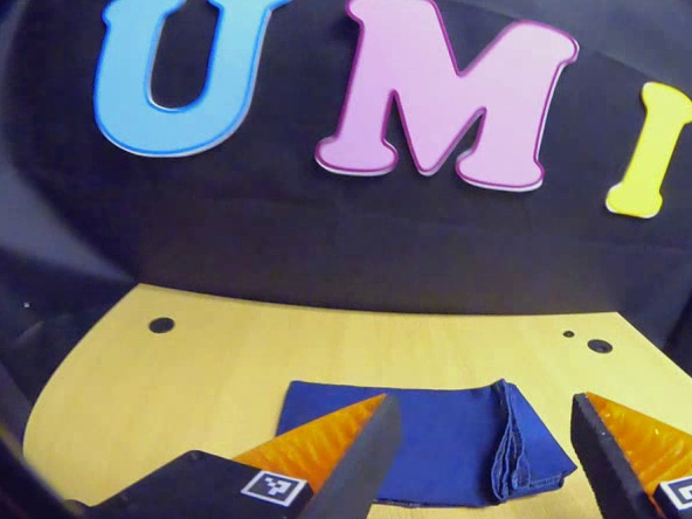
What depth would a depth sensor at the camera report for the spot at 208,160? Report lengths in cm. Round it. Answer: 50 centimeters.
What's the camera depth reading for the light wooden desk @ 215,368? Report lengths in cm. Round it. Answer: 59 centimeters.
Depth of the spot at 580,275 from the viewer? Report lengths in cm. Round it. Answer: 57 centimeters.
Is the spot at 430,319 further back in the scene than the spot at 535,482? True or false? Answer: True.
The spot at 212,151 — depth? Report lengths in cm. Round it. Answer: 49 centimeters.
